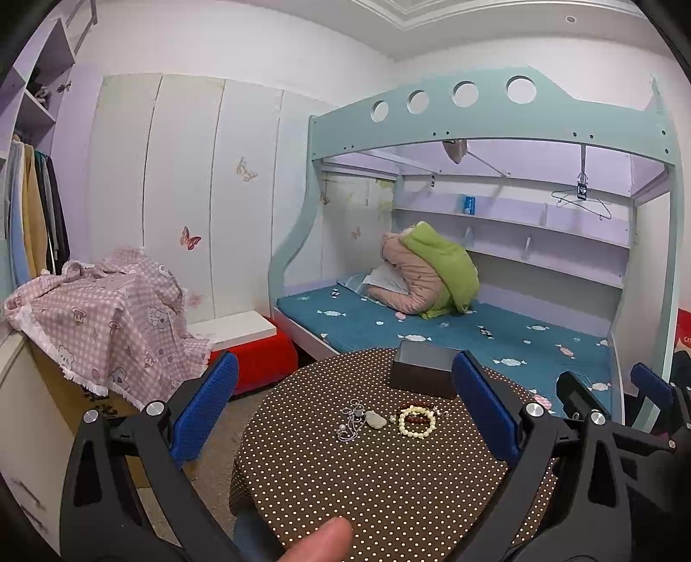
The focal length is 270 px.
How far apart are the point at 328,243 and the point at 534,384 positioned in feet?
5.167

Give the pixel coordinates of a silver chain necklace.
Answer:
(352, 422)

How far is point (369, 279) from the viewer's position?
1782 millimetres

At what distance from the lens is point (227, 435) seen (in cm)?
104.6

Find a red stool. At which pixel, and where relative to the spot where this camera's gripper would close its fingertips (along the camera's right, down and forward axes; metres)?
(264, 359), offset (-0.445, 0.407, 1.224)

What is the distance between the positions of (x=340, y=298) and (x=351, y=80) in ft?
5.618

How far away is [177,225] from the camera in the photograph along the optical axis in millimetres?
1214

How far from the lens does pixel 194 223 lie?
128.1 centimetres

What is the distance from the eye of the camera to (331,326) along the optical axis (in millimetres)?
1409

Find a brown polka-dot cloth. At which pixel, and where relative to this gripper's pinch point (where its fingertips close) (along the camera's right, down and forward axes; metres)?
[380, 484], offset (0.049, 0.255, 0.157)

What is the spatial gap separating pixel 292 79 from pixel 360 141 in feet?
2.540

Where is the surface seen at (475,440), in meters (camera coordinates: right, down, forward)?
(0.222, 0.277, 0.352)

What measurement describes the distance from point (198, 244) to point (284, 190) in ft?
2.086

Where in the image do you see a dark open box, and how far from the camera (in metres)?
(426, 368), 0.473 metres

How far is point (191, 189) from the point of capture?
47.99 inches

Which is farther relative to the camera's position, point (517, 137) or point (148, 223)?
point (148, 223)

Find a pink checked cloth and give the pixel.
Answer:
[108, 311]

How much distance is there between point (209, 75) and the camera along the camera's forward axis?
1055mm

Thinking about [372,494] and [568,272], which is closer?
[372,494]

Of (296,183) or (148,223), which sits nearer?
(148,223)

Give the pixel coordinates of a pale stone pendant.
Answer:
(376, 419)

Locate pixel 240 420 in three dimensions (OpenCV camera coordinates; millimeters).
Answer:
(-549, 745, 1167)

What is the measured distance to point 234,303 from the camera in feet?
5.071
